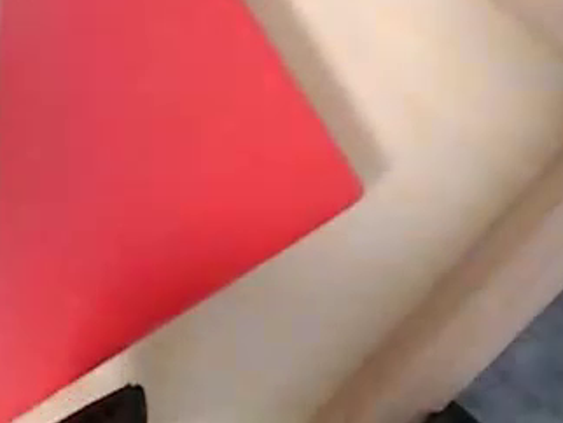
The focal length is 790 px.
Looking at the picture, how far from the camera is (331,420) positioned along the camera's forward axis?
137 millimetres

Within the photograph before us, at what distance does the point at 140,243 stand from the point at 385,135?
0.134ft

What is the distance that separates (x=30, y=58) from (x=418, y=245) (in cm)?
6.6

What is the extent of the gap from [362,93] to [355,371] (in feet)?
0.155

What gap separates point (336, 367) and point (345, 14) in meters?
0.058

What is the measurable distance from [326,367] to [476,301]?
0.027m

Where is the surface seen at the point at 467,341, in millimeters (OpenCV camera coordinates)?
(29, 21, 130)

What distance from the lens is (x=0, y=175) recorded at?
0.117 meters

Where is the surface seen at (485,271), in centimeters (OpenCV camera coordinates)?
(3.1, 1.0, 12.9)

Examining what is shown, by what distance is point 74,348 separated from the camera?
0.128 metres

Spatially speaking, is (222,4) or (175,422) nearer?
(222,4)

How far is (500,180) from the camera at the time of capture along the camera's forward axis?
0.422 ft

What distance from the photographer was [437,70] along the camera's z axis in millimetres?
123

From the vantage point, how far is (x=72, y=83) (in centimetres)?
11.5

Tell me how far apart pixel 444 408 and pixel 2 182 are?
79 mm

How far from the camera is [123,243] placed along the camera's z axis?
12.3cm

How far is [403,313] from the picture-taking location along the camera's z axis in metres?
0.135

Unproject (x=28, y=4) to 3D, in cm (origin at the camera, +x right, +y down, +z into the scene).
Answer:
(-3.5, -2.9, 11.1)

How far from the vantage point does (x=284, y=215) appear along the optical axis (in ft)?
0.408
